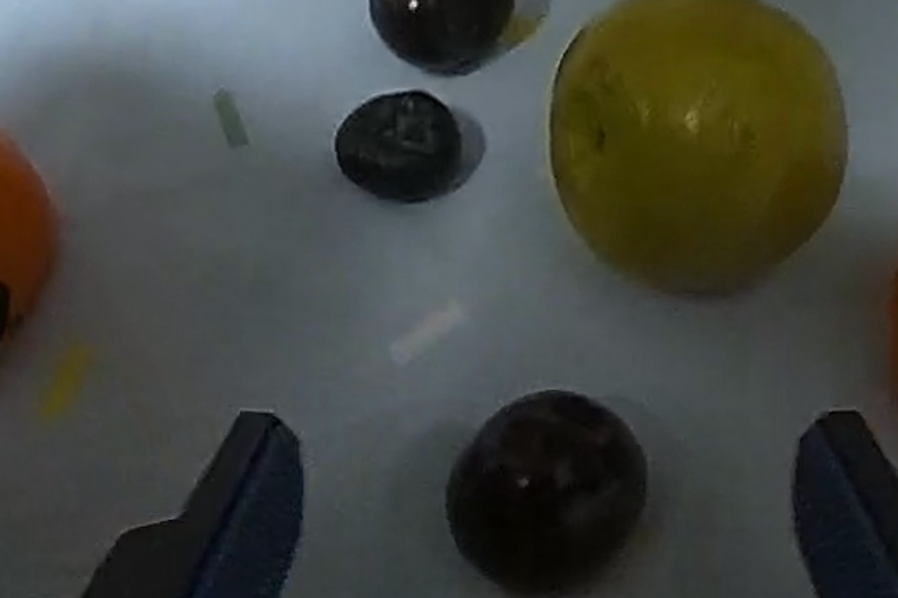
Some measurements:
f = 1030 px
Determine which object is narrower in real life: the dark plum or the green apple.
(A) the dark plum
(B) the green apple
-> A
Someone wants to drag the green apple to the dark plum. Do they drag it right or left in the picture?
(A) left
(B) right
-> A
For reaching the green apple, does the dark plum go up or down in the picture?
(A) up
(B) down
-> A
